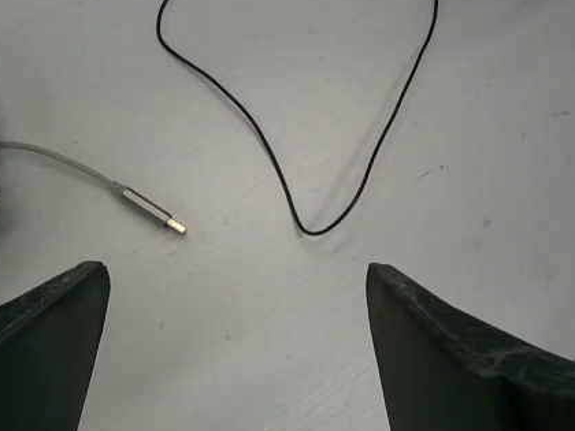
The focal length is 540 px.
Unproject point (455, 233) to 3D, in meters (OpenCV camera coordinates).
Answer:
(0.113, 0.012, 0.370)

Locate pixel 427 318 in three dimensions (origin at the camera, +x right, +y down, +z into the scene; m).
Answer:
(0.026, 0.019, 0.102)

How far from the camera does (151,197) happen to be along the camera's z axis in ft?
1.123

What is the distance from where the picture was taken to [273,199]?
0.354m

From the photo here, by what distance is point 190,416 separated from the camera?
0.321 metres

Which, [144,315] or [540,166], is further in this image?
[540,166]

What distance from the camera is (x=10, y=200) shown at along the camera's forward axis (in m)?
0.328

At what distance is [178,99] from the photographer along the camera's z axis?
35.7cm

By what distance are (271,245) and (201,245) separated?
0.045 meters

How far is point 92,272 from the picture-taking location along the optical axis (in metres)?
0.137

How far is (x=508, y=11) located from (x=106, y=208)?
326 mm

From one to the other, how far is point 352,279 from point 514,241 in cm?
11.7

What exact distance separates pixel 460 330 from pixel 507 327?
294 mm

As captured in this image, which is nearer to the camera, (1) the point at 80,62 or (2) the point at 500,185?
(1) the point at 80,62

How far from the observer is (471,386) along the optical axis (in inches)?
3.07

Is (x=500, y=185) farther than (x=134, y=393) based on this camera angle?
Yes

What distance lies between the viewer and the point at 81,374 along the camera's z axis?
0.127m
